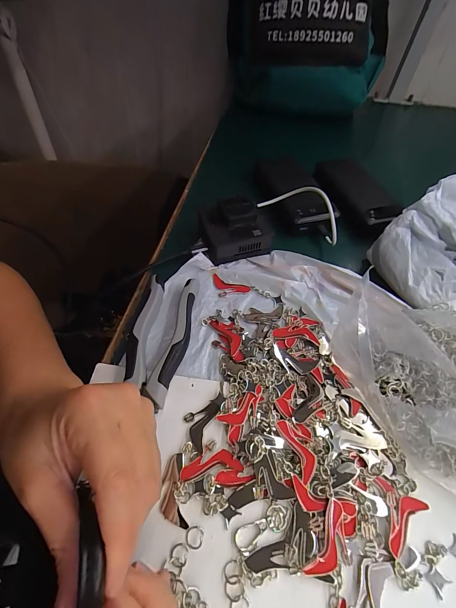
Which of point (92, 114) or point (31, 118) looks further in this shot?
point (92, 114)

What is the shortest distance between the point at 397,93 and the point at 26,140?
1.15 metres

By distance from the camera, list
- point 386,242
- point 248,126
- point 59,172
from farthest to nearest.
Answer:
point 59,172 > point 248,126 > point 386,242

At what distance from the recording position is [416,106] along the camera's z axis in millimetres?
676

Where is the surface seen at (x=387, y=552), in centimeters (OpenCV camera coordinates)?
(10.7, 16.6, 19.6)

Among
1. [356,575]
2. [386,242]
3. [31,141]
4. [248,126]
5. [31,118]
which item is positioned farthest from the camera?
[31,141]

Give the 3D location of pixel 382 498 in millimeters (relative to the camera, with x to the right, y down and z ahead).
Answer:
(112, 141, 213)

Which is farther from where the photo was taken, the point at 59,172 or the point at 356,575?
the point at 59,172

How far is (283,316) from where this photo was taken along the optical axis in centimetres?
31.1

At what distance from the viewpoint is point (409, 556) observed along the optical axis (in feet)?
0.64

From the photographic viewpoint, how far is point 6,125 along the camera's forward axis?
1024 mm

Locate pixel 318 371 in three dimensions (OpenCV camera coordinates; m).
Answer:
(0.083, 0.062, 0.268)

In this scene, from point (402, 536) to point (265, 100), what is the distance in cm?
67.8

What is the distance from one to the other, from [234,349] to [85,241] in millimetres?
1333

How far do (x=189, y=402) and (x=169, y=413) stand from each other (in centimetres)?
1.9

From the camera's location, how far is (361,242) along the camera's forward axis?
38.9 centimetres

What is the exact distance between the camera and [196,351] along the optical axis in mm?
286

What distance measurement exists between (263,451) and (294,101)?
615 mm

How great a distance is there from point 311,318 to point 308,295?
0.107 ft

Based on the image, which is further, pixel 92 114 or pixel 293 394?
pixel 92 114

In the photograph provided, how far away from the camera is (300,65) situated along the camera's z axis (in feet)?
1.70

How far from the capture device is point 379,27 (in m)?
0.50

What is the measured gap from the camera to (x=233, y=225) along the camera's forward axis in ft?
1.13
